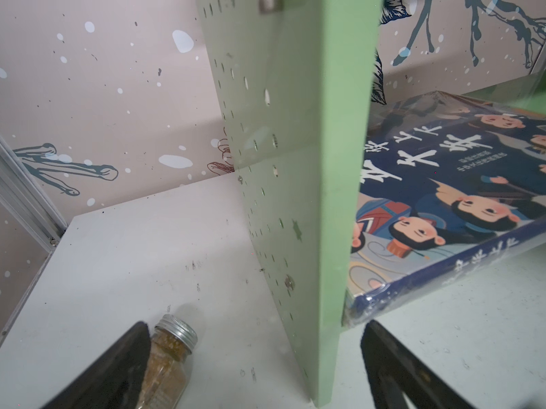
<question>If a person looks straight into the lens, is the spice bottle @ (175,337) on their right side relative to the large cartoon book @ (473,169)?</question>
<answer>yes</answer>
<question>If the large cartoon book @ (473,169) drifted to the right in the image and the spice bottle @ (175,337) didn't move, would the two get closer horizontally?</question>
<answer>no</answer>
